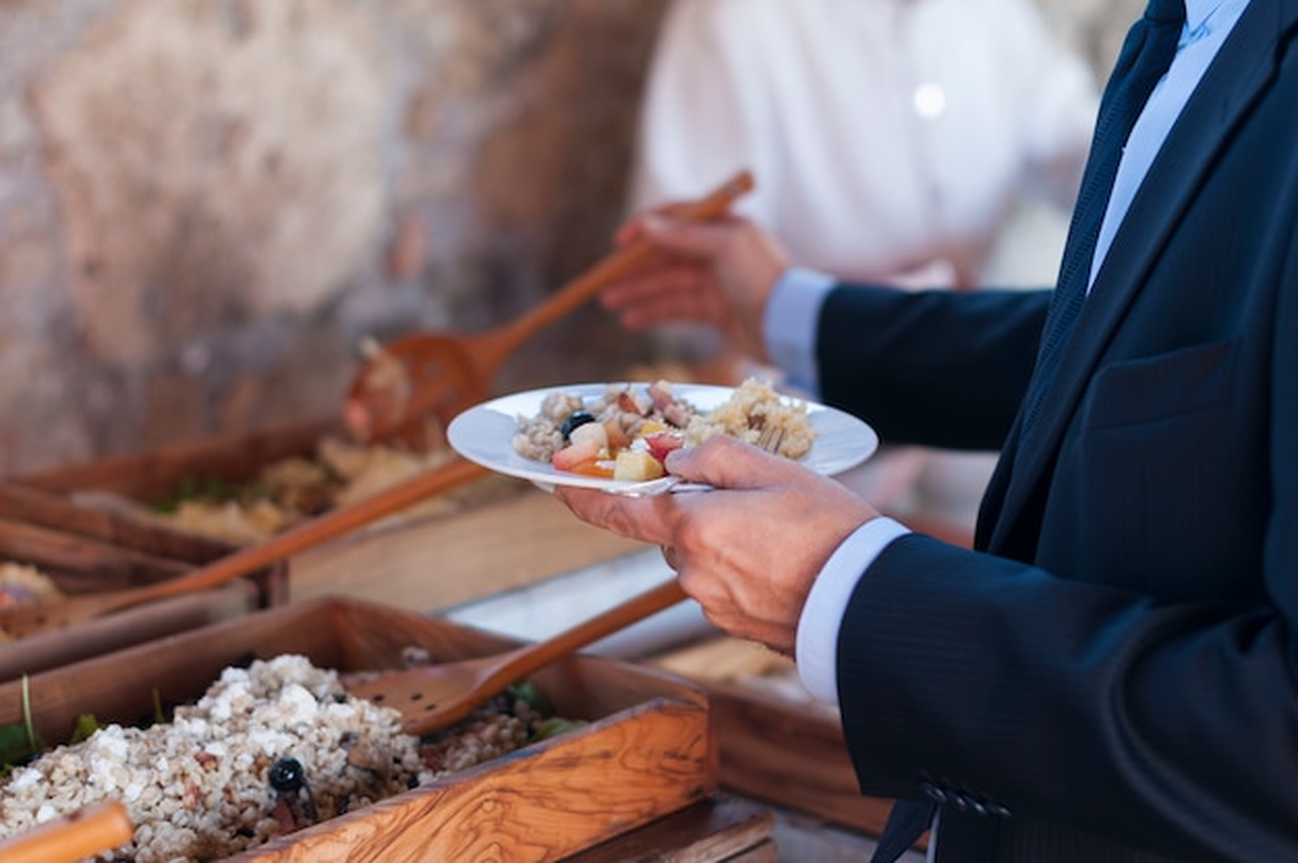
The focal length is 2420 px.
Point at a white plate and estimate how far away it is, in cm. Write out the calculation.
Location: (504, 413)
Edge pixels: (446, 434), (878, 438)
Span in the image = sqrt((878 - 446)**2 + (438 - 434)**2) = 432 px
True span ~ 19.4 cm
Depth = focal length * true span / span in the image = 2420 * 19.4 / 432 = 108.7 cm
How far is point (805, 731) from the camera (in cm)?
126.8
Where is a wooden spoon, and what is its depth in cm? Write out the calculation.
Location: (480, 357)
Edge pixels: (351, 428), (749, 183)
Span in the image = sqrt((749 - 351)**2 + (428 - 183)**2) = 467 px
True span ~ 32.0 cm
Depth = focal length * true span / span in the image = 2420 * 32.0 / 467 = 165.8 cm
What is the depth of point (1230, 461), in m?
0.941
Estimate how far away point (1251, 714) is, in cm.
91.9
